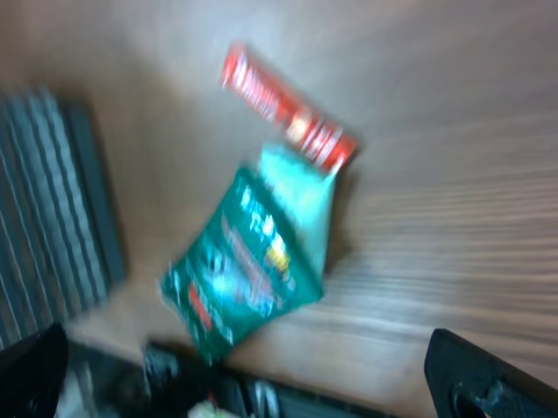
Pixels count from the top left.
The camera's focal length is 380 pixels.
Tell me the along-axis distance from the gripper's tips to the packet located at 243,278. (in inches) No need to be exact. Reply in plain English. Approximately 10 inches.
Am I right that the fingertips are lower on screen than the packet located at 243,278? Yes.
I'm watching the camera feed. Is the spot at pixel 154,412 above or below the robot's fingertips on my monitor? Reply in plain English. In the photo, the spot at pixel 154,412 is below the robot's fingertips.
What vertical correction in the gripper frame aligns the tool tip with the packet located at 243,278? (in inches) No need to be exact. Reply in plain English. Shift 6 inches down.
